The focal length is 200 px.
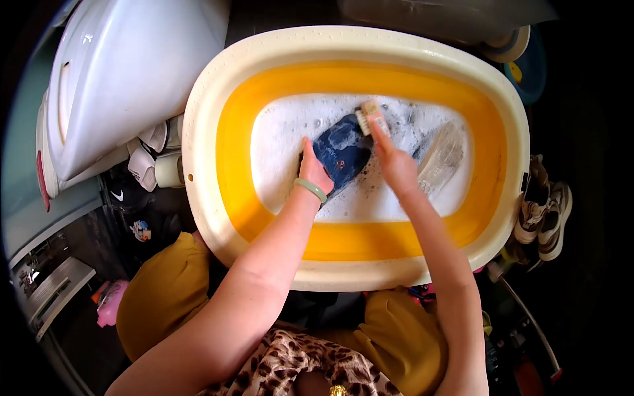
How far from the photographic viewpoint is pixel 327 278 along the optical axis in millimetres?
369

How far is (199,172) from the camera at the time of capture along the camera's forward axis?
0.323 metres

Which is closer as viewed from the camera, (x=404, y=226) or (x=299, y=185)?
(x=299, y=185)

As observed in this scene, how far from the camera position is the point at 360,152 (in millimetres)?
449

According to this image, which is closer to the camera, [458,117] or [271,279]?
[271,279]

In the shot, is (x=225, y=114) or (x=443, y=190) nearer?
(x=225, y=114)

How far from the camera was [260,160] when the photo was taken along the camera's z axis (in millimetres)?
459

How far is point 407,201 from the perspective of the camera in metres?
0.350

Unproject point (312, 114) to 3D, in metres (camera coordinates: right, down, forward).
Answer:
(0.009, -0.184, 0.428)

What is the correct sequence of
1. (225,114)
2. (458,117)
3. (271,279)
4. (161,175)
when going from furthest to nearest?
1. (161,175)
2. (458,117)
3. (225,114)
4. (271,279)

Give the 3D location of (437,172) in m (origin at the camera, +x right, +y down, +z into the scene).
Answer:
(0.327, -0.061, 0.435)

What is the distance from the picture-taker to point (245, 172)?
1.466ft

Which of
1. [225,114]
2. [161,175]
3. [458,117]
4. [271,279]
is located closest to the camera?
[271,279]

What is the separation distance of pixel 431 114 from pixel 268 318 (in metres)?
0.537

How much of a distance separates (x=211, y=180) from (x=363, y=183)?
13.41 inches

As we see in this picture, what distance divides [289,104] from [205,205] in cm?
27.7

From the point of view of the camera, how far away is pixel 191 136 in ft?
0.972

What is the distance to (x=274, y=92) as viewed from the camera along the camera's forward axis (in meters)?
0.372

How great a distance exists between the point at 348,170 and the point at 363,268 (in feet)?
0.713

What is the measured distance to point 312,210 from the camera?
15.03 inches

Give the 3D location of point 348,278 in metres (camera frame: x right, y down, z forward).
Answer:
(0.079, 0.158, 0.368)

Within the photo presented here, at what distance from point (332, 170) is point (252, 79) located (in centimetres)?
25.3

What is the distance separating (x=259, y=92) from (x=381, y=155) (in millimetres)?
278
